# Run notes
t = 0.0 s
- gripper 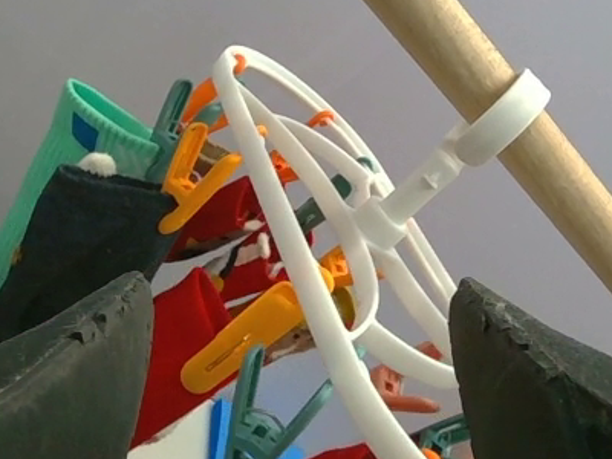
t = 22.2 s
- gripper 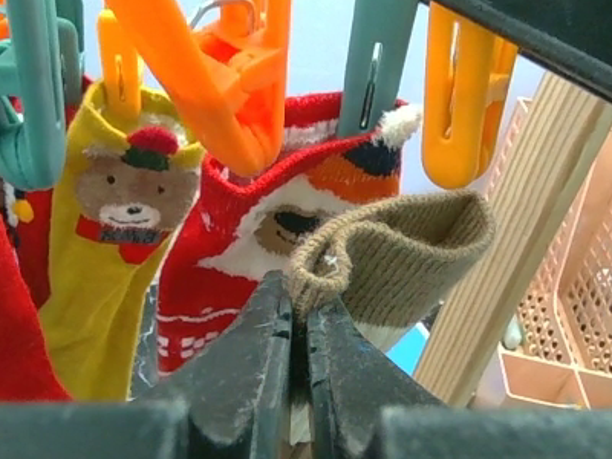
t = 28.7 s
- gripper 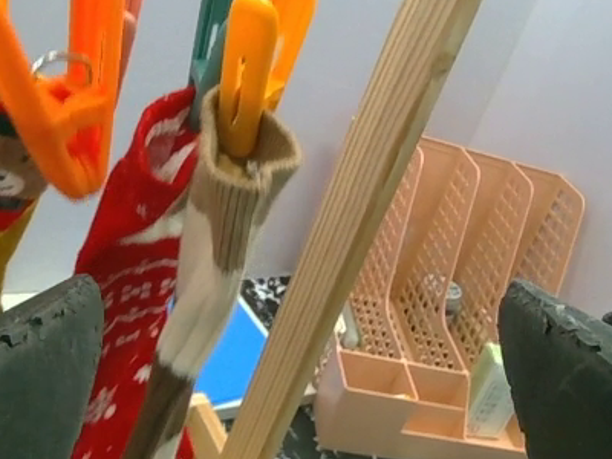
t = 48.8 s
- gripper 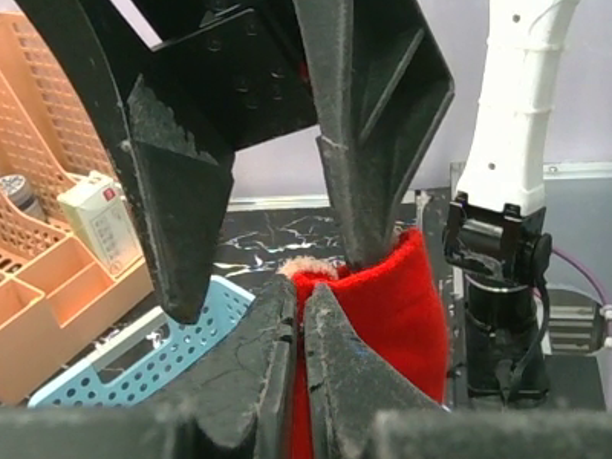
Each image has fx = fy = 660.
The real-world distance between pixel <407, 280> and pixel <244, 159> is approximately thirty-one inches.
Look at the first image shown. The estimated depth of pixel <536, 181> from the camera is eleven inches.
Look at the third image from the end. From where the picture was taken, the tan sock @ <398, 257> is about five inches away.
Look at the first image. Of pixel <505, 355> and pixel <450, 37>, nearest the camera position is pixel <505, 355>.
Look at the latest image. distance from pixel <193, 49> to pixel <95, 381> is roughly eighteen inches
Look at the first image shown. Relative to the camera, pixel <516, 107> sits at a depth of ten inches.
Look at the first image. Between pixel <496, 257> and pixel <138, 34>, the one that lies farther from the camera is pixel <496, 257>.
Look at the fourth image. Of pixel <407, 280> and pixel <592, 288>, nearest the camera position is pixel <407, 280>.
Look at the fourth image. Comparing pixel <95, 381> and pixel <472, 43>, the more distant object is pixel <472, 43>.
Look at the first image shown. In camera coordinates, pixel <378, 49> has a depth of twenty-six inches.
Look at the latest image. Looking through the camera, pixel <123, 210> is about thirty inches away.
